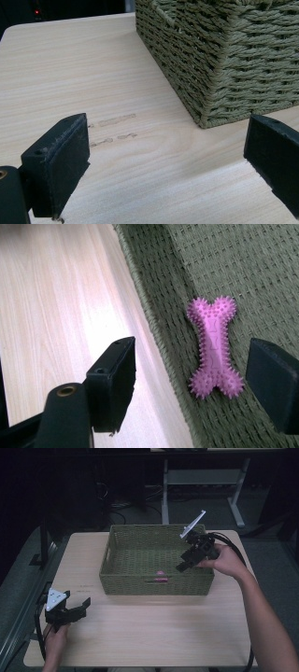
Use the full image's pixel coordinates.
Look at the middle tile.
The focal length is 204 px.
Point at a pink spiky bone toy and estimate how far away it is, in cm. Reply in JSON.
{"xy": [214, 347], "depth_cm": 22.5}
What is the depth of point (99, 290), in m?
0.304
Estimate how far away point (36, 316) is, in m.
0.311
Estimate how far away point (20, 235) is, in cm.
35.8
